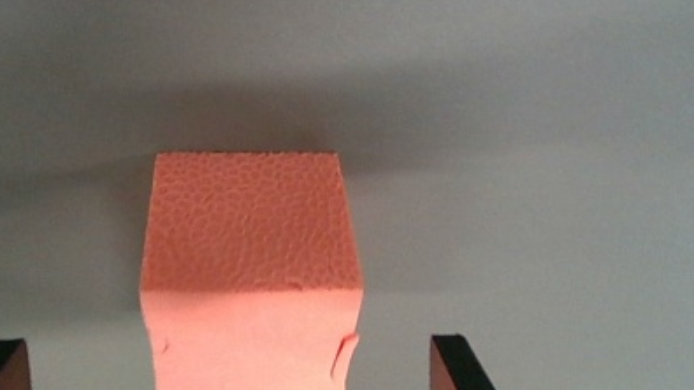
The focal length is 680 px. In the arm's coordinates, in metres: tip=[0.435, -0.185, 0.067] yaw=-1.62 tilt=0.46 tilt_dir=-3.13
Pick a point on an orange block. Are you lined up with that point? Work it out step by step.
Orange block: at (250, 278)
Going straight down, the gripper lands at: (232, 265)
Offset right in the image: about 0.005 m
Offset up in the image: about -0.001 m
Image right, in the arm's axes = (cos(yaw), sin(yaw)) = (cos(-1.62), sin(-1.62)) = (-0.049, -0.999)
Image up, in the arm's axes = (-sin(yaw), cos(yaw)) = (0.999, -0.049)
Move = offset right * image right + offset up * image up = 0.005 * (-0.049, -0.999) + (-0.001) * (0.999, -0.049) = (-0.001, -0.005) m
Target = tip + move = (0.435, -0.185) + (-0.001, -0.005) = (0.434, -0.190) m
Length of the move = sqrt((-0.001)^2 + (-0.005)^2) = 0.005 m
Lined up (within 0.02 m)? 0.005 < 0.02, so yes
